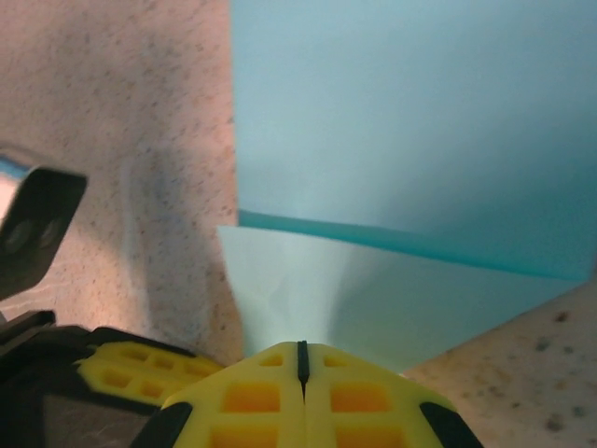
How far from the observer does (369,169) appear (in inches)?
3.64

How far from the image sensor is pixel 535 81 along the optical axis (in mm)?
67

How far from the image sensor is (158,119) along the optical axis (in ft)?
0.516

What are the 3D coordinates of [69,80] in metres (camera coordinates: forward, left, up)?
(0.221, 0.141, 0.090)

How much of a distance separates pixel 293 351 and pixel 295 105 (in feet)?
0.221

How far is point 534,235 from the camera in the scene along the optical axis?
0.070 meters

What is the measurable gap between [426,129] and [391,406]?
0.058m

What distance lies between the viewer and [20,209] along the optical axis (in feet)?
0.316

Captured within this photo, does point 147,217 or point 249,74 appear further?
point 147,217

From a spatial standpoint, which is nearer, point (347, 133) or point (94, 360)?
point (347, 133)

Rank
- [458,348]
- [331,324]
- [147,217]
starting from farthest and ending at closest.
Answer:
[147,217]
[331,324]
[458,348]

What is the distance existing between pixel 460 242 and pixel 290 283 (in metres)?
0.055

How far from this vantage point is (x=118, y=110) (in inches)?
7.14

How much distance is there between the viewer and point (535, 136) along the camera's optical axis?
68 mm

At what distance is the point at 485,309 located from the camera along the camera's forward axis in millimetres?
77

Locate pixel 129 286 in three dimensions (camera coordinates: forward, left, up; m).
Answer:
(0.202, 0.095, -0.032)

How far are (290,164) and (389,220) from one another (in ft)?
0.118
